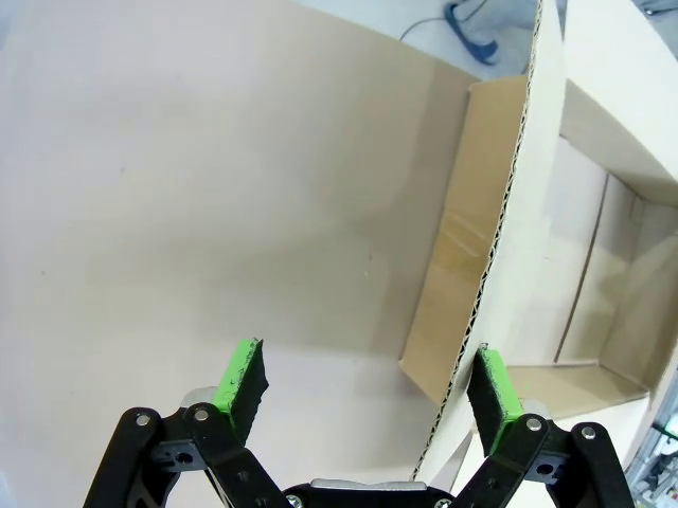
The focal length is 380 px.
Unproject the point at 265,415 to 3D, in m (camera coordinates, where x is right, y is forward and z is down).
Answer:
(-0.062, 0.301, 0.131)

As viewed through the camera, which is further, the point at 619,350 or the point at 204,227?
the point at 619,350

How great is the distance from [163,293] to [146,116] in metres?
0.12

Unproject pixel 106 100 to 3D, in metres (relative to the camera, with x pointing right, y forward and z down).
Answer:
(-0.158, 0.212, -0.108)

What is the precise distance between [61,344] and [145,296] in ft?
0.28

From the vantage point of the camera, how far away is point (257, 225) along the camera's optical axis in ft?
0.87

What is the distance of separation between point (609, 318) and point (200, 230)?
1.665 ft

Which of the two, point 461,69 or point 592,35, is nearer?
point 592,35

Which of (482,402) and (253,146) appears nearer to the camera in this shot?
(482,402)

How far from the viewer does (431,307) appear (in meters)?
0.31

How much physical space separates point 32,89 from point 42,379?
223 mm

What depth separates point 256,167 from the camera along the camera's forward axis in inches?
10.10

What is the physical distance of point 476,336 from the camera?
5.52 inches

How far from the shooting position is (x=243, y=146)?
250mm

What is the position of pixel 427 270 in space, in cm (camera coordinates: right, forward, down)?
(7.4, 31.9, 0.9)

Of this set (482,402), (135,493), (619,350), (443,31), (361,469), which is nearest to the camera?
(135,493)

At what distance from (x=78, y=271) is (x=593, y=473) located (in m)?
0.30

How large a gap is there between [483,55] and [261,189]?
22.9 centimetres

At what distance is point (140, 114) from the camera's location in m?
0.22

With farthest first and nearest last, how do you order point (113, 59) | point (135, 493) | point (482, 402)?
1. point (113, 59)
2. point (482, 402)
3. point (135, 493)

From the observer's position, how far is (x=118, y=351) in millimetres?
251

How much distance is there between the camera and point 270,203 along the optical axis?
26.6 cm

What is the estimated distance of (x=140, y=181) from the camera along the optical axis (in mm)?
233
